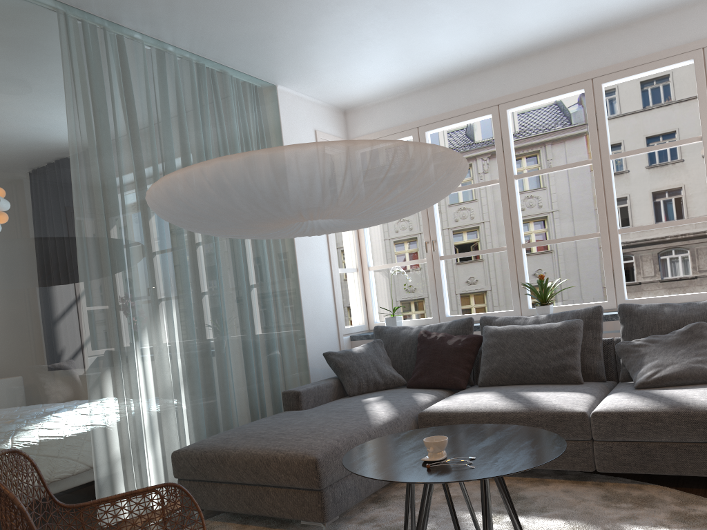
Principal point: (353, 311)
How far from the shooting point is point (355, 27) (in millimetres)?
3824

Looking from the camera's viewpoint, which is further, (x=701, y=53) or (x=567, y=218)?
(x=567, y=218)

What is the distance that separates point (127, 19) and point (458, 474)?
119 inches

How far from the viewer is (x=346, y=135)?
214 inches

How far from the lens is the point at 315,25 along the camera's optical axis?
12.2 ft

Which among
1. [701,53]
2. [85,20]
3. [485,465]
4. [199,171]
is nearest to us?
[485,465]

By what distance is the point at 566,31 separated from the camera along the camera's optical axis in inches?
167

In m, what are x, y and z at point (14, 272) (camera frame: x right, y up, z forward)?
(-1.56, 0.18, 2.81)

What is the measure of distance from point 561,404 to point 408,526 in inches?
51.5

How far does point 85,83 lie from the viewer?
127 inches

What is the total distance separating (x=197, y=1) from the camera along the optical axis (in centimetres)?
329

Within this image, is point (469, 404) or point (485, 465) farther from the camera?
point (469, 404)

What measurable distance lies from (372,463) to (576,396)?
5.17 ft

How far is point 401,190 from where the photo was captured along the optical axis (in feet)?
7.99

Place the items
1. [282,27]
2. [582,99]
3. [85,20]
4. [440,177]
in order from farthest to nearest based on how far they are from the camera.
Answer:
[582,99]
[282,27]
[85,20]
[440,177]

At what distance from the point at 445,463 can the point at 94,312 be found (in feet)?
6.58

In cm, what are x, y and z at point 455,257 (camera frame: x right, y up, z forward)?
(83, 44, 499)

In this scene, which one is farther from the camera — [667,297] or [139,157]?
[667,297]

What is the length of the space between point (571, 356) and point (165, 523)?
253 cm

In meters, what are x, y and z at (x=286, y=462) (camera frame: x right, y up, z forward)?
(-0.31, -0.70, 2.82)

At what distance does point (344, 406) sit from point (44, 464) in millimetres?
1693

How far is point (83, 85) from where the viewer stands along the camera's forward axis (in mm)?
3216

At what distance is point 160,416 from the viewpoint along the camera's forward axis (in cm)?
344
